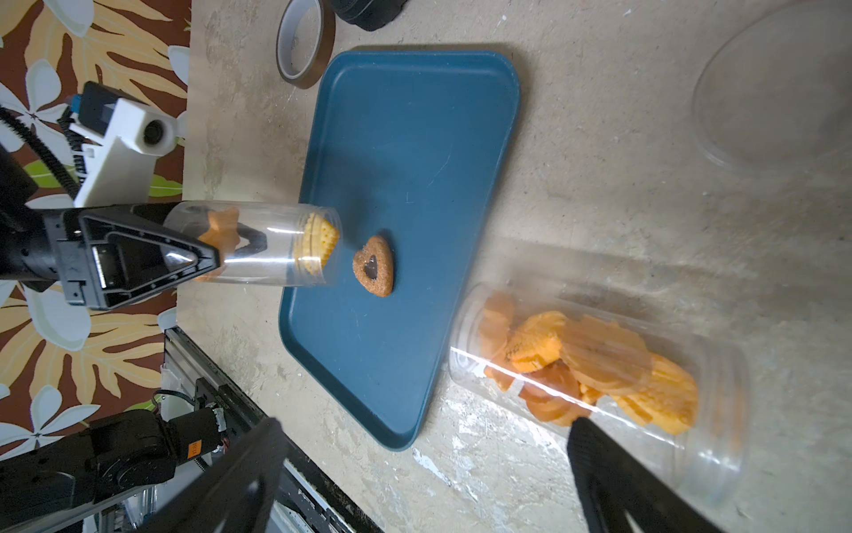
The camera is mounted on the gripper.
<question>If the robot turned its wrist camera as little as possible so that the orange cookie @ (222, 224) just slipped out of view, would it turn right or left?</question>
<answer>right</answer>
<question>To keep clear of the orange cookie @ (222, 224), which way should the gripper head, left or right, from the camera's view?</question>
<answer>right</answer>
